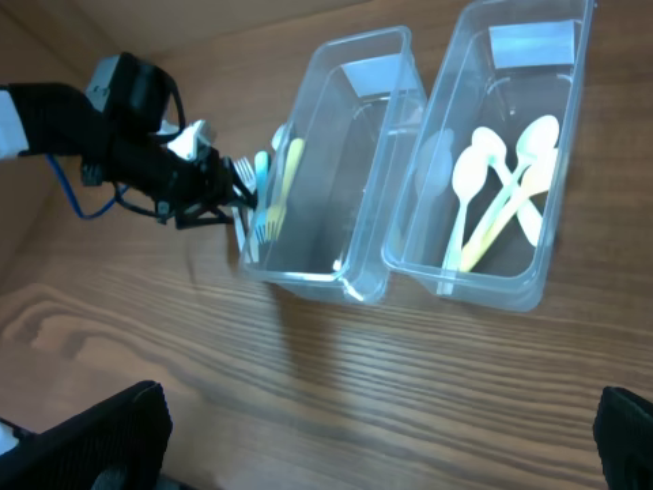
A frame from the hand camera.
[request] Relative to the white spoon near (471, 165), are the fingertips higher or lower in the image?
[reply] lower
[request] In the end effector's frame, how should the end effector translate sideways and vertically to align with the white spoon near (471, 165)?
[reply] 3.7 in to the right, 2.0 in down
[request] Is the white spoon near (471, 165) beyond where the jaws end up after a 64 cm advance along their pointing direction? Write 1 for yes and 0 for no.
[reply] 0
